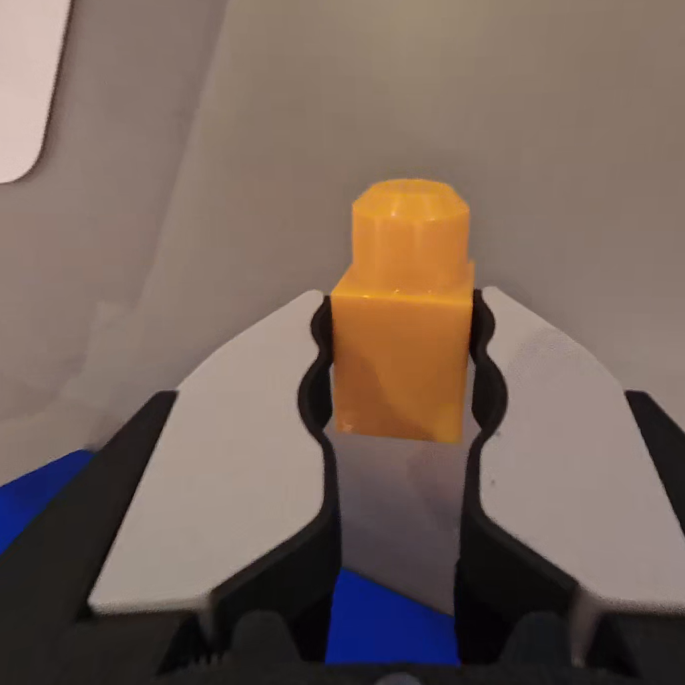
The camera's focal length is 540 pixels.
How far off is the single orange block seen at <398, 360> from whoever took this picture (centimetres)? 12.2 cm.
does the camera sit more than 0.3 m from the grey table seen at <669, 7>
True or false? False.
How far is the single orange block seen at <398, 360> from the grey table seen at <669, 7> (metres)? 0.174 m.
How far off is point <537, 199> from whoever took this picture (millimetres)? 211 mm.
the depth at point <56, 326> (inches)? 11.7 in.
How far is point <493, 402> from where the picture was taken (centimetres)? 9.3 cm.
